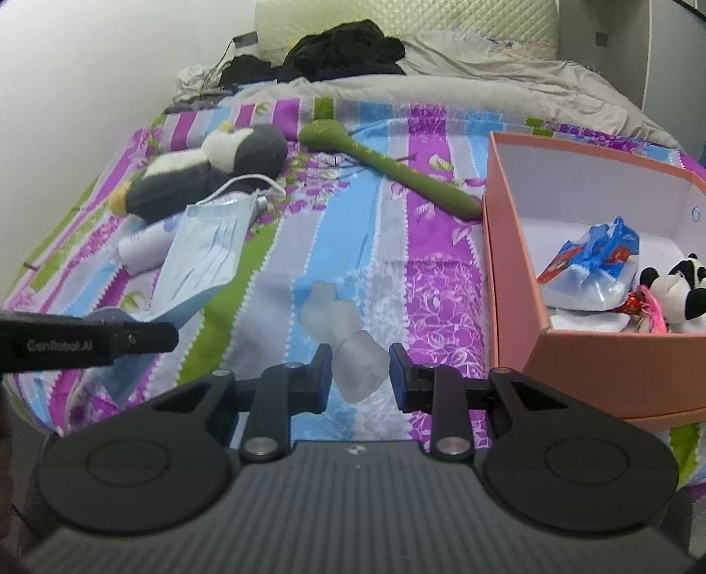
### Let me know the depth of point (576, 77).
Looks like 83 cm.

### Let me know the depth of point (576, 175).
Looks like 34 cm.

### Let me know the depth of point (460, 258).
Looks like 36 cm.

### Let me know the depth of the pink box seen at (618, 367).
Looks like 13 cm.

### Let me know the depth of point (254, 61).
Looks like 157 cm.

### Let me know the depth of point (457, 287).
Looks like 30 cm.

